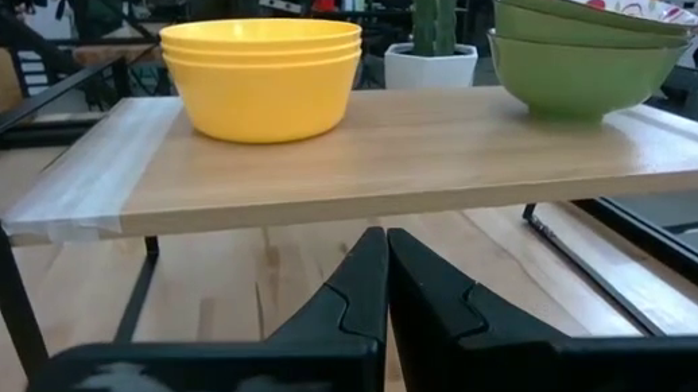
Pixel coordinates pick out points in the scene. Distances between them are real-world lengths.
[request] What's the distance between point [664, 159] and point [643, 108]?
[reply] 11.6 cm
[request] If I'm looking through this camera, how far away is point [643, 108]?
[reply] 32.9 cm
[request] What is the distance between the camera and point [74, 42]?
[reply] 163.7 cm
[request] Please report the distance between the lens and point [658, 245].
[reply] 41.8 cm
